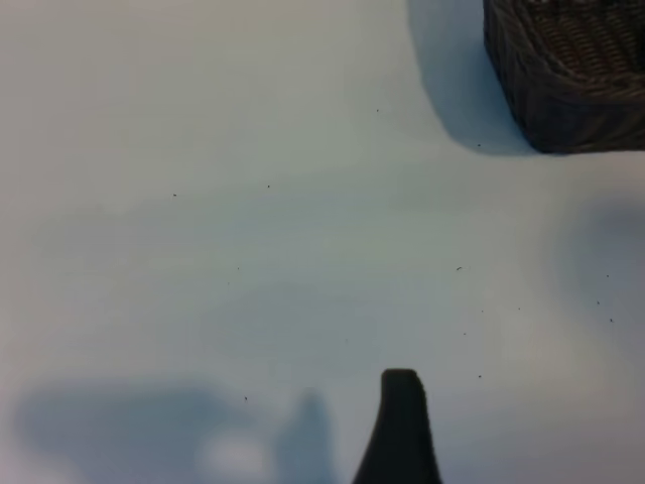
Query: Going by depth from the camera, is the surface at (372,370) the nearer one relative to the surface at (106,100)?
(A) No (B) Yes
Result: B
Query: Could you check if the surface at (368,350) is closer to the camera than 170 mm?
(A) No (B) Yes
Result: A
Query: Camera-to-basket at (564,91) range?
(A) 108 mm (B) 62 mm (C) 326 mm (D) 188 mm
Result: C
Query: Of the surface at (298,432) and the surface at (365,265), is the latter farther from the camera?
(A) Yes (B) No
Result: A
Query: quick q: the surface at (486,440) under 400 mm from the cam?
(A) Yes (B) No
Result: A
